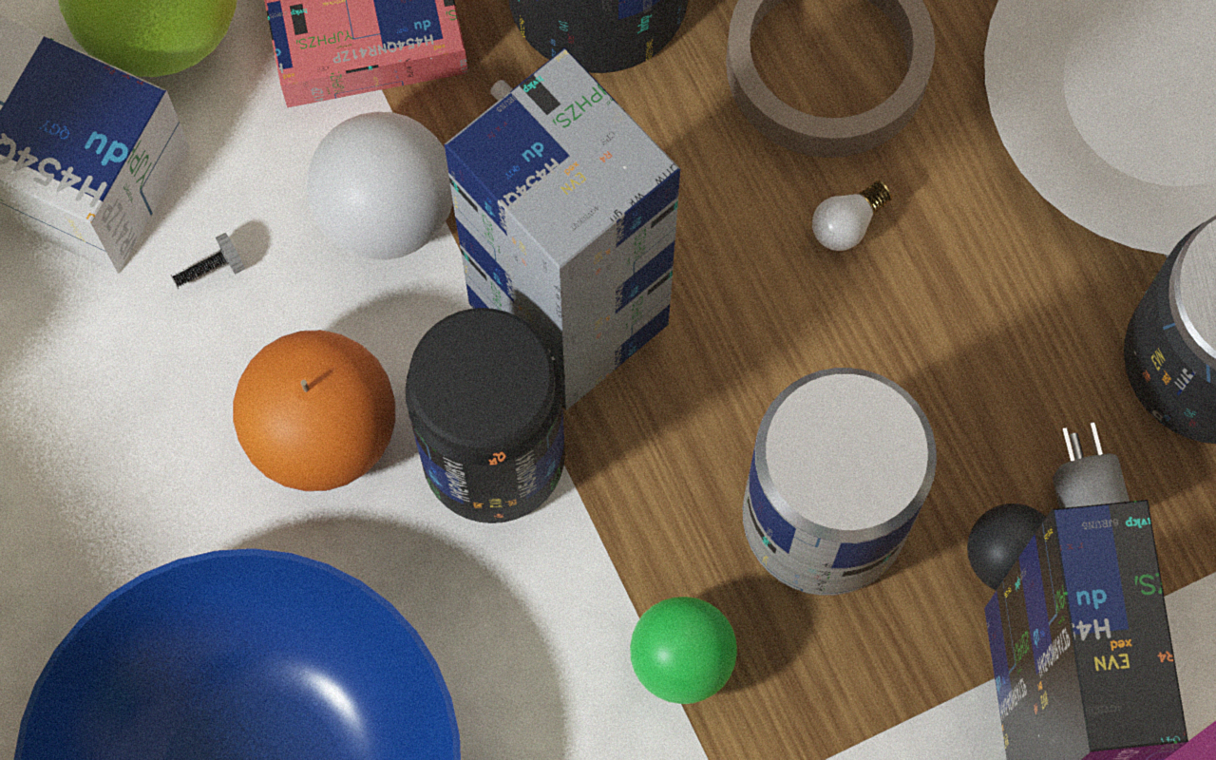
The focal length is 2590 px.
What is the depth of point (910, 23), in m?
1.21
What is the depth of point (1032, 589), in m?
1.03
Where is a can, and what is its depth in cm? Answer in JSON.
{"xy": [837, 480], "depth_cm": 105.2}
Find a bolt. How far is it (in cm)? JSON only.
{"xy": [212, 262], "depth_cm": 118.4}
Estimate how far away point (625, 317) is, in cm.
112.0
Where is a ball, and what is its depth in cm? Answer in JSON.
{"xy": [683, 650], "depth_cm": 109.7}
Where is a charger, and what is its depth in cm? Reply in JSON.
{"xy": [1088, 475], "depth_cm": 113.0}
